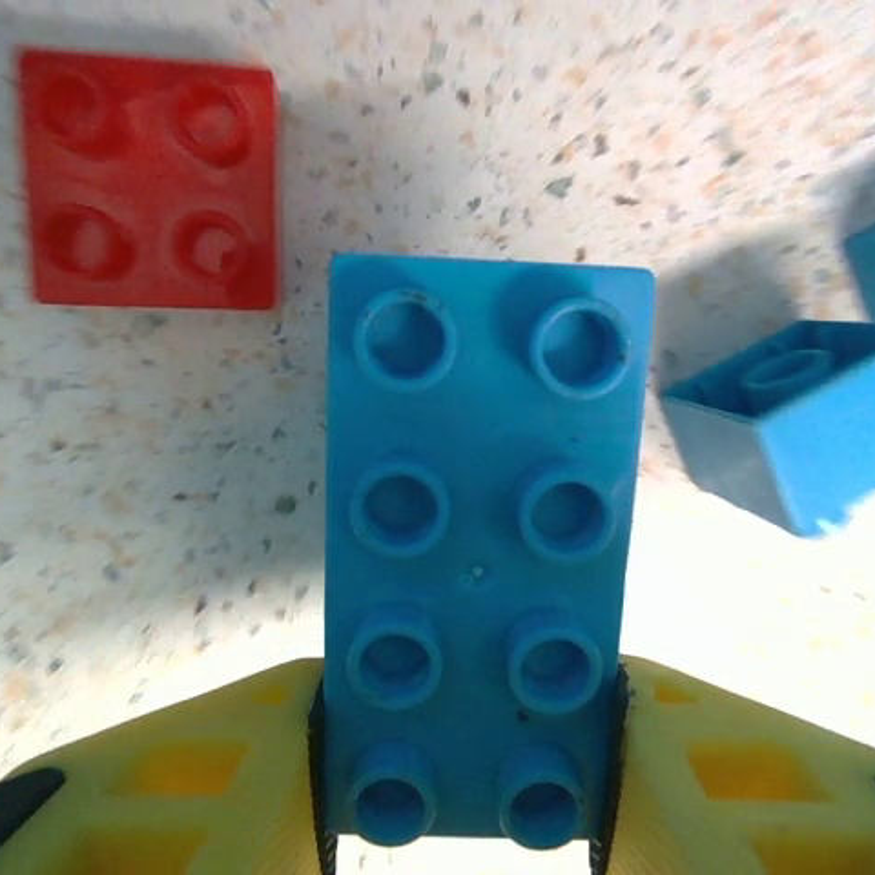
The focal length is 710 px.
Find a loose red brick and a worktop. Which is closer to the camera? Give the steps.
Loose red brick: pixel (150, 179), depth ≈ 9.2 cm
Worktop: pixel (92, 511), depth ≈ 11.6 cm
Comparison: 9.2 < 11.6
Closer: loose red brick
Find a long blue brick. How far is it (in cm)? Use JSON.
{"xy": [483, 547], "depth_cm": 7.1}
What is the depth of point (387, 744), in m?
0.075
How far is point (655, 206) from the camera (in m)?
0.122
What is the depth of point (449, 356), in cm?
6.6
